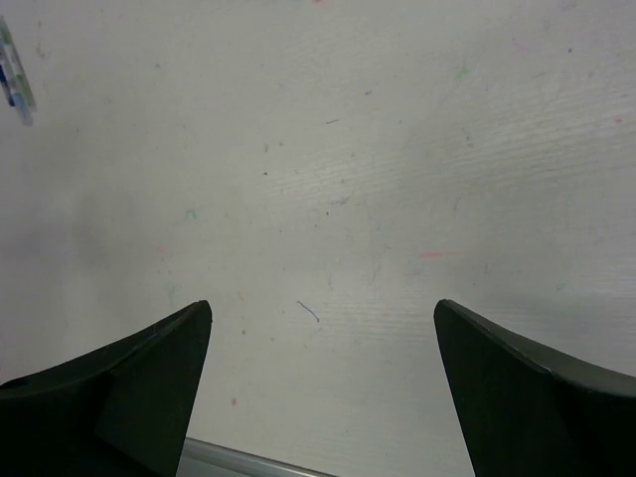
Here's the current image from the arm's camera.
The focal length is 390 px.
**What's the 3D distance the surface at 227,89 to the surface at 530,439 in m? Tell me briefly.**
~0.324m

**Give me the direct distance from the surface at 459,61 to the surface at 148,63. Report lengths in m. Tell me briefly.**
About 0.298m.

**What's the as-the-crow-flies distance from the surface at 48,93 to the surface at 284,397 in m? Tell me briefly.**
roughly 0.465m

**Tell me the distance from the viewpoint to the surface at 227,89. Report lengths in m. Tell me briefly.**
About 0.327m.

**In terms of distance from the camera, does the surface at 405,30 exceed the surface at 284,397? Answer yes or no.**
No.

